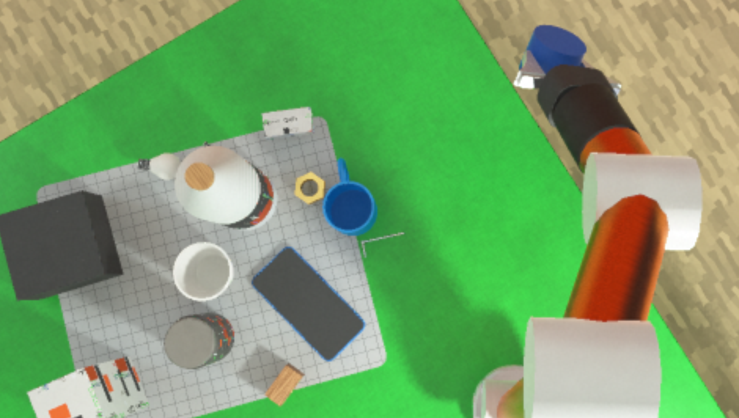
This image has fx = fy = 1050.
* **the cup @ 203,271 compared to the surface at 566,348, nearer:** the surface at 566,348
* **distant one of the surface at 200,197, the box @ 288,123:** the box @ 288,123
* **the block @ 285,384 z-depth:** 1.42 m
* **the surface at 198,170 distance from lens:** 1.17 m
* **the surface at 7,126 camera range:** 2.14 m
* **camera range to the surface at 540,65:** 1.11 m
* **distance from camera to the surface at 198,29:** 1.50 m
